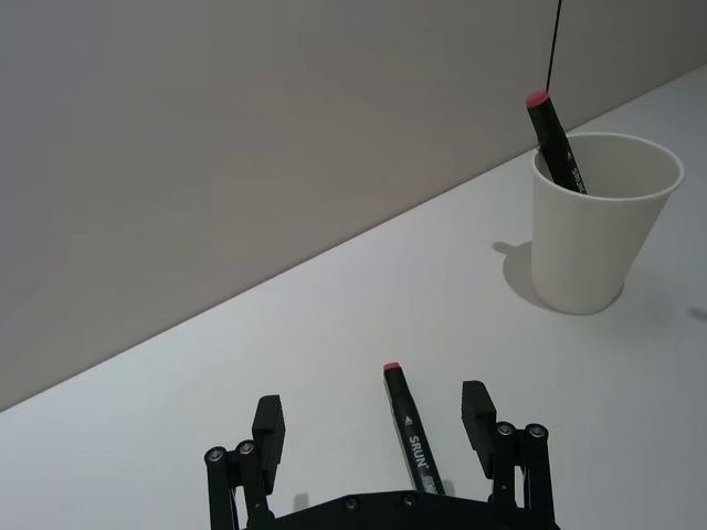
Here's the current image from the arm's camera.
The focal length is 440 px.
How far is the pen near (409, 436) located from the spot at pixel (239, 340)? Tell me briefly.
Roughly 0.160 m.

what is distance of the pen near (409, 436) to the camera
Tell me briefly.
0.251 m, roughly.

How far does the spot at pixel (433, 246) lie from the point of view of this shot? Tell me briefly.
Somewhere near 0.409 m.

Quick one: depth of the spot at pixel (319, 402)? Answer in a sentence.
I'd say 0.296 m.

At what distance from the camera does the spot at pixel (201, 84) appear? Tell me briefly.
Estimated at 0.288 m.

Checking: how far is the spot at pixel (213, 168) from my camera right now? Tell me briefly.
Estimated at 0.321 m.

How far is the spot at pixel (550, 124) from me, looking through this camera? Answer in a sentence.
It's about 0.286 m away.

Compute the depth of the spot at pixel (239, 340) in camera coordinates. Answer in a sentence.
It's 0.345 m away.

